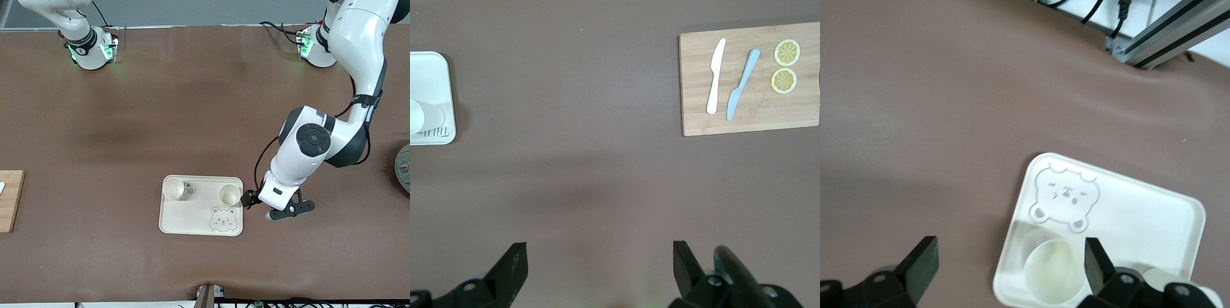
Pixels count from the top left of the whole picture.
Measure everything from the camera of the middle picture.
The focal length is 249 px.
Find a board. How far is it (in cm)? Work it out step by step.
Pixel: (698, 115)
Opposite edges: (747, 28), (755, 130)
Apparent size = sqrt((755 - 747)^2 + (130 - 28)^2) = 102 px
Real size: about 23.7 cm
Depth = focal length * real size / apparent size = 249 * 23.7 / 102 = 57.9 cm
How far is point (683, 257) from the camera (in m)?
0.126
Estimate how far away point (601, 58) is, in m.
0.588
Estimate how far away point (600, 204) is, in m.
0.643
